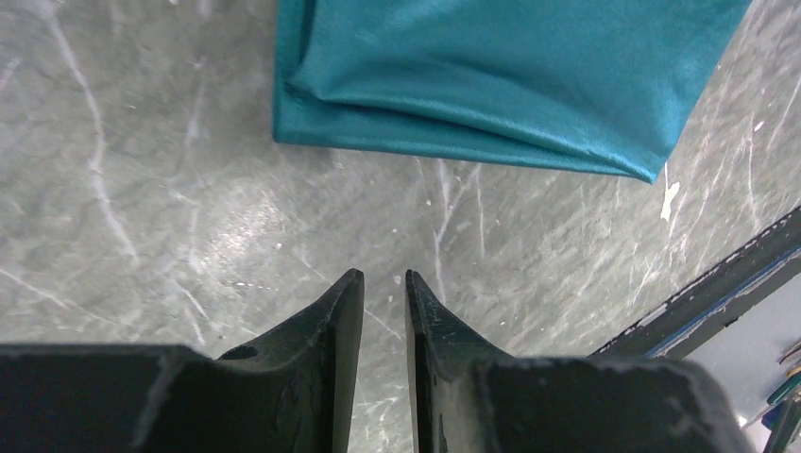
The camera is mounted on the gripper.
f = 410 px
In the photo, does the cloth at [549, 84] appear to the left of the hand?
no
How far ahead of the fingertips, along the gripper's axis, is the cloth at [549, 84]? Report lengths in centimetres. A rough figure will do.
10
